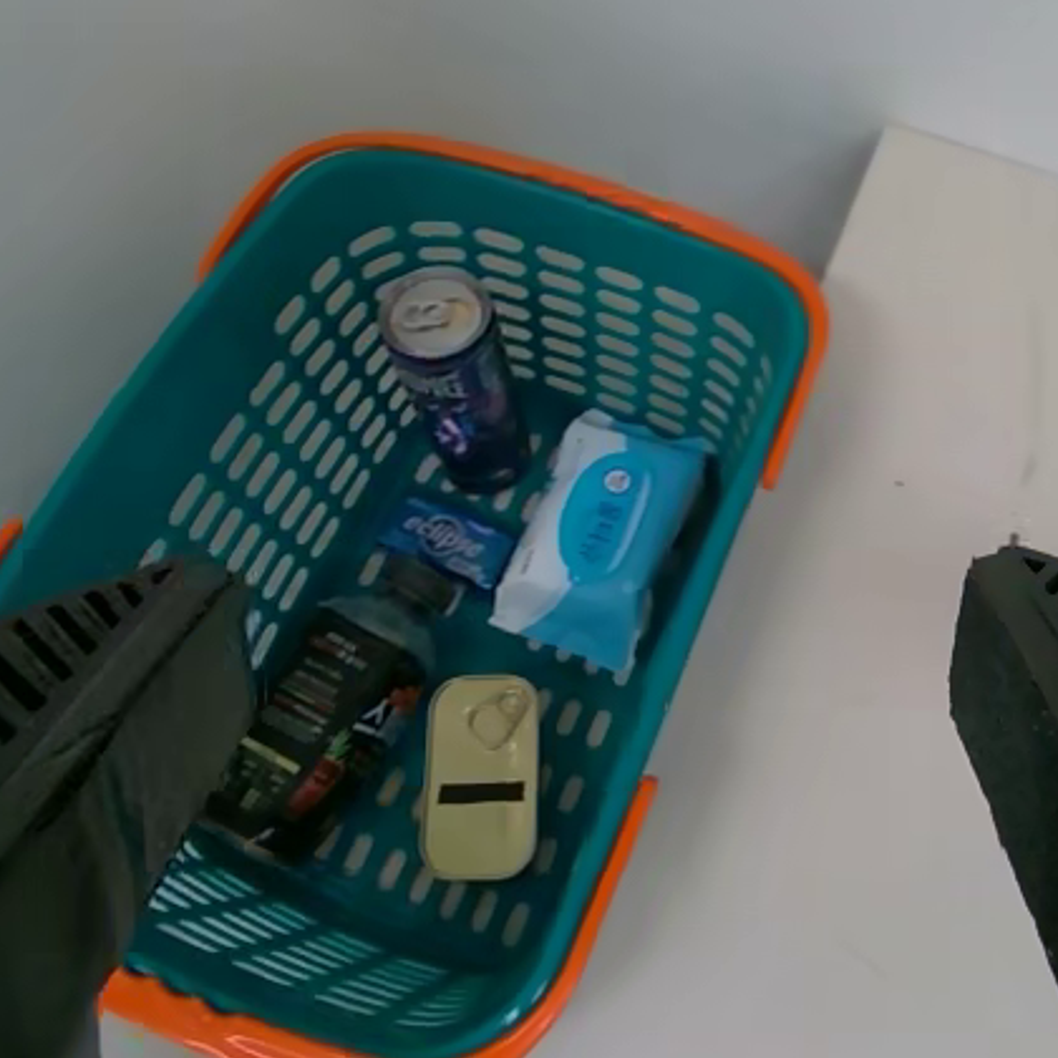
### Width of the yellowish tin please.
6 cm.

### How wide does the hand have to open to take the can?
5 cm.

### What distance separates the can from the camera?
49 cm.

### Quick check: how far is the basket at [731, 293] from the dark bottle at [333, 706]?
28 cm.

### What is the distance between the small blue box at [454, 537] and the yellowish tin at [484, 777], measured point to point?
15 cm.

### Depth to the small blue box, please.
57 cm.

